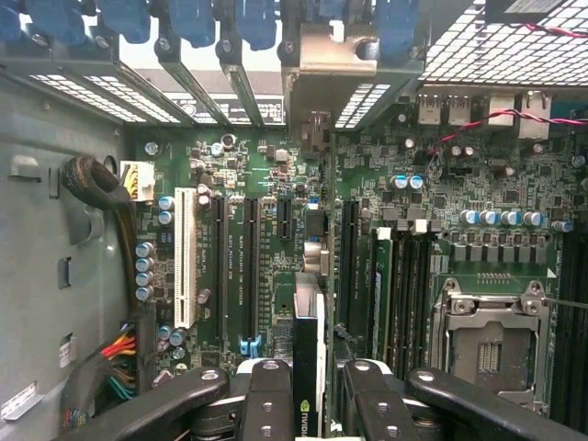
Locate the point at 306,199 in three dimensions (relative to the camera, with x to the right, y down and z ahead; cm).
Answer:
(0.8, -1.6, 23.0)

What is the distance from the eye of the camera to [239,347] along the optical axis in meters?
0.235

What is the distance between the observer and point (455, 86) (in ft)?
0.635

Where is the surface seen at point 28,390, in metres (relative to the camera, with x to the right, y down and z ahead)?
(-0.111, 0.070, 0.151)

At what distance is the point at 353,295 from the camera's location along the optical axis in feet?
0.760

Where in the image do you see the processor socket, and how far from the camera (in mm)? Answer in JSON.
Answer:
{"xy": [491, 344], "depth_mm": 234}

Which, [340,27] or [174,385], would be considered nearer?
[174,385]

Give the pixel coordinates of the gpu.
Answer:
[308, 343]

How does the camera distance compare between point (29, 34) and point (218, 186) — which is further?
point (218, 186)

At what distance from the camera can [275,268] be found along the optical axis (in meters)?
0.233

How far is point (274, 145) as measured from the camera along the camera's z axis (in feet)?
0.748

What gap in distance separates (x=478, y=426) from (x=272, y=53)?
0.120 meters

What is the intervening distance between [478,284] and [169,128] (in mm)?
221

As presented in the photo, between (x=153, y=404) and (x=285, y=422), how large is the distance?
3.2 cm

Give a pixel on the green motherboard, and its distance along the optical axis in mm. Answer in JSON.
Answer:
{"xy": [267, 184], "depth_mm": 229}

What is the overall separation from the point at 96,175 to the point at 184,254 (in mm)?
67

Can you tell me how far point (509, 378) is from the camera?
23.5cm

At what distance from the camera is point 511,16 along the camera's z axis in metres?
0.097

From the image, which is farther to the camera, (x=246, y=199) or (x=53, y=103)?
(x=246, y=199)

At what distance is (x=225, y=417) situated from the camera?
92mm
